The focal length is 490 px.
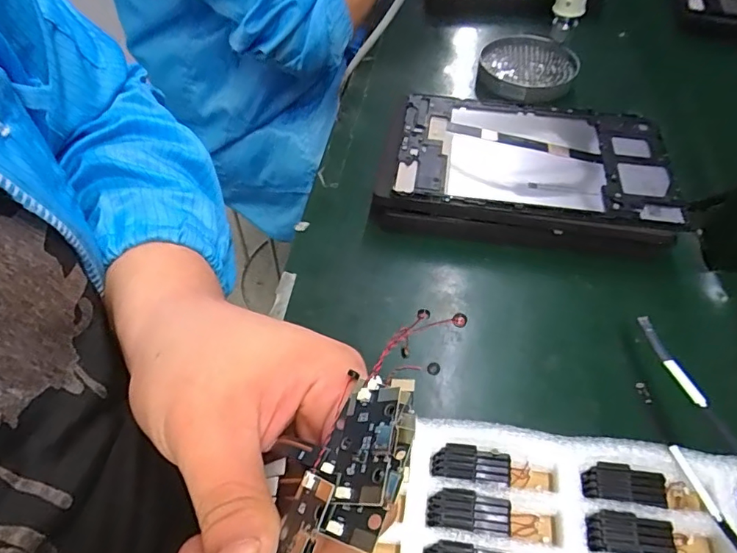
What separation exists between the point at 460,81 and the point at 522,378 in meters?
0.403

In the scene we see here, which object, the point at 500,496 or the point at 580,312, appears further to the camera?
the point at 580,312

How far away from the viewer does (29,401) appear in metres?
0.192

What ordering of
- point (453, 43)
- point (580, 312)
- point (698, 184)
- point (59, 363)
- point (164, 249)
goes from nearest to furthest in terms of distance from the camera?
point (59, 363) < point (164, 249) < point (580, 312) < point (698, 184) < point (453, 43)

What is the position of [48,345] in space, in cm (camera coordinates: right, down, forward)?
(-12.8, 2.7, 19.7)

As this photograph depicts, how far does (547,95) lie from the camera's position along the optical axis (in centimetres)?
57.8

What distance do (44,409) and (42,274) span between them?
54 millimetres

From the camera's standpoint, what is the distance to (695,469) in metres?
0.262

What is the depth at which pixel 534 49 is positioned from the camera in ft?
2.064

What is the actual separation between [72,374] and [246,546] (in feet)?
0.382

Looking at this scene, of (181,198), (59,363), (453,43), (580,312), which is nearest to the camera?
(59,363)

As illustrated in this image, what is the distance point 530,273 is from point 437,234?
0.281 feet

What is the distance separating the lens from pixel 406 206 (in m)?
0.420

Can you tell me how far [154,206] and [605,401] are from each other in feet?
1.042

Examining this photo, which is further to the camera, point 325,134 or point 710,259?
point 325,134

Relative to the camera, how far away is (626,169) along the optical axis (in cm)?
44.2

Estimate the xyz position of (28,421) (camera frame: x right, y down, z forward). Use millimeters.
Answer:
(-132, 56, 191)

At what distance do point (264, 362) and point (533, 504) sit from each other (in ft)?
0.549

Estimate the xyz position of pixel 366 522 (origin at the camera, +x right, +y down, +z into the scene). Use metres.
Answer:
(-0.001, 0.069, 0.138)

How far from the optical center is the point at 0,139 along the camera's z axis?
0.182 meters

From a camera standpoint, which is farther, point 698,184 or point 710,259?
point 698,184

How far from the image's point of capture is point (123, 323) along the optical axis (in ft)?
0.700

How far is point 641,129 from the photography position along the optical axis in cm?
48.1
